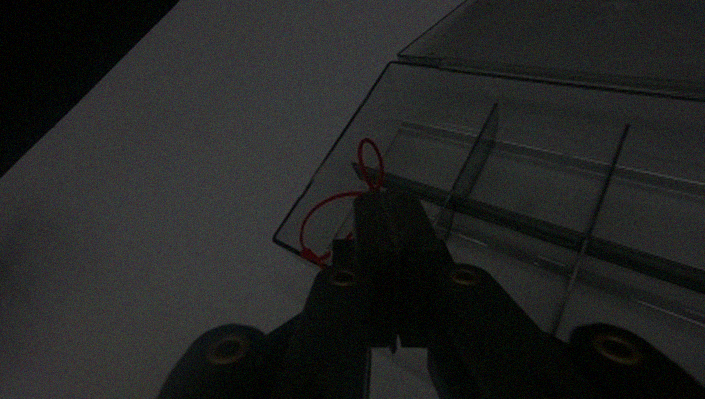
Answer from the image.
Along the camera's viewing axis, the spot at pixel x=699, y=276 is 140 millimeters out.
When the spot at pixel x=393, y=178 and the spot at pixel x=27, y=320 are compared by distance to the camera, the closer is the spot at pixel x=393, y=178.
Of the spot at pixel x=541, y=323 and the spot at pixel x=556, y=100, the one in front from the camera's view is the spot at pixel x=541, y=323.
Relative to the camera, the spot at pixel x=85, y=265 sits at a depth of 282 millimeters.
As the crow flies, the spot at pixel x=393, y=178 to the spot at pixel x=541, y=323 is 102 millimeters.
